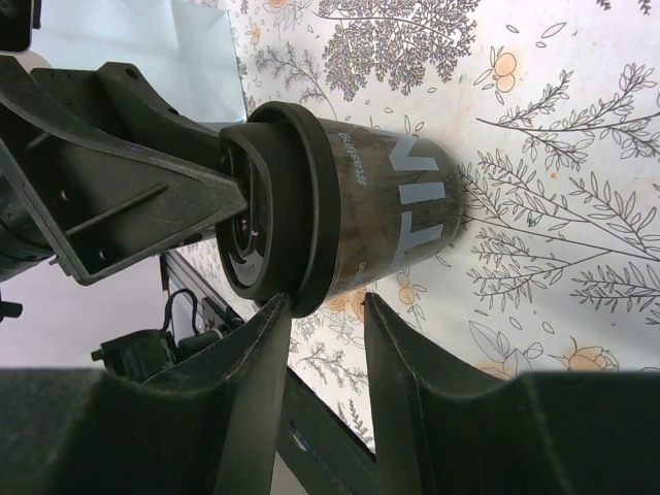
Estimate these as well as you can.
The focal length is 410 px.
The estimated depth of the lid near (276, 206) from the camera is 136 mm.
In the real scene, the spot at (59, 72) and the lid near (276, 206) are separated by 157 mm, point to point.
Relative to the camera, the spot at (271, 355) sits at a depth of 100 mm.
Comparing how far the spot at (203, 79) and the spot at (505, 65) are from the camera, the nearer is the spot at (505, 65).
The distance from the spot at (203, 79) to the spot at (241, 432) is 363 mm.
